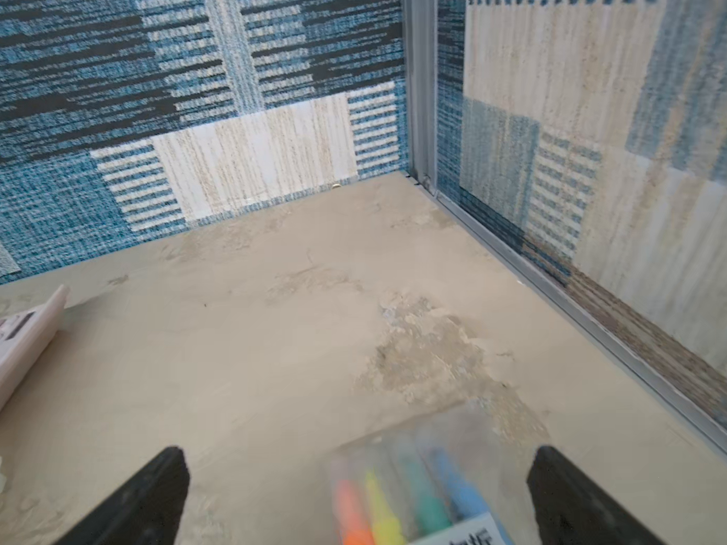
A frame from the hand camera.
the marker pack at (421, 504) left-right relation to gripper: Right.
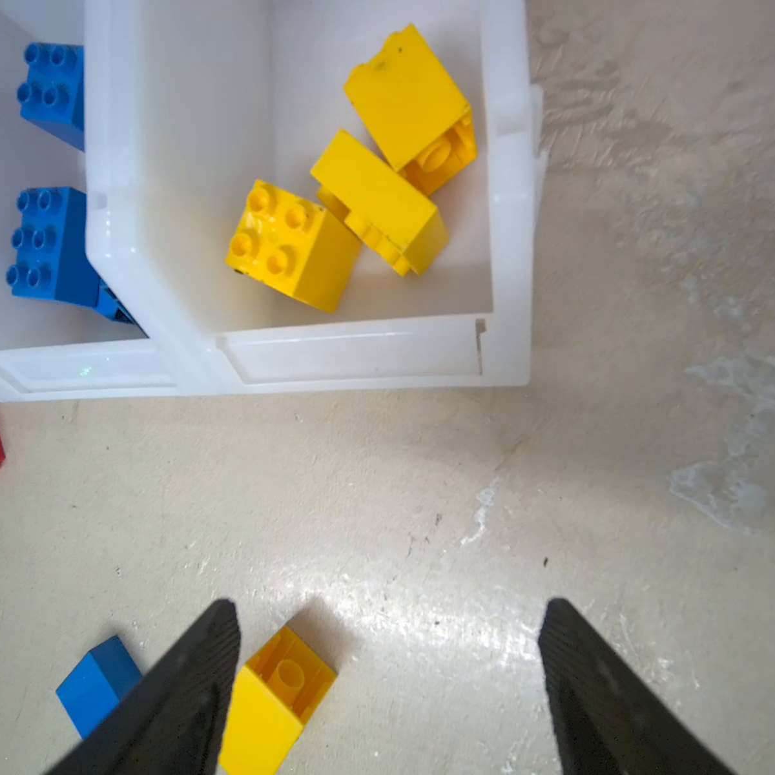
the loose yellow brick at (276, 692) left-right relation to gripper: Left.
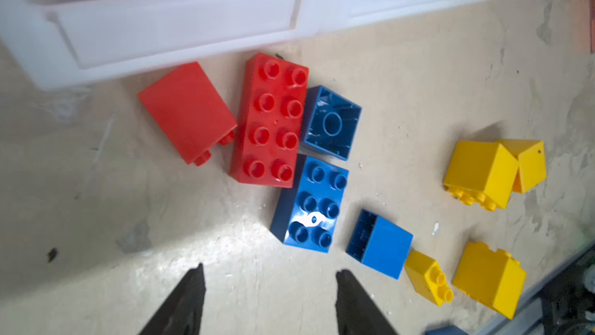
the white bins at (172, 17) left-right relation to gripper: Left.
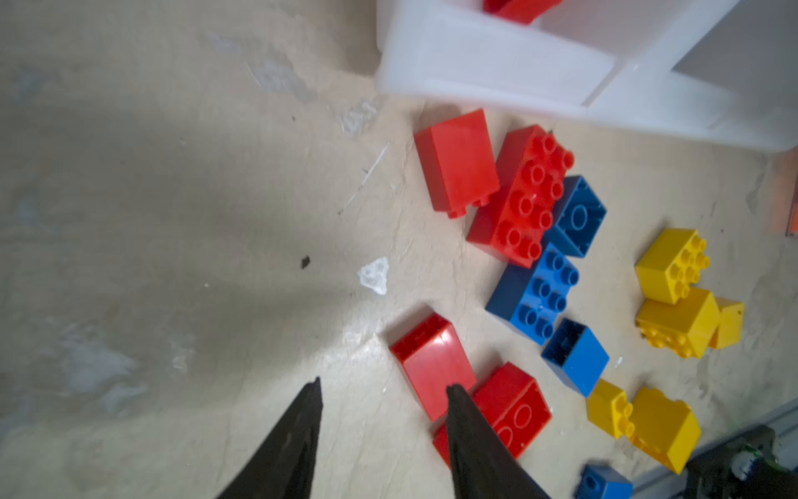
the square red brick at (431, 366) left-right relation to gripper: Right.
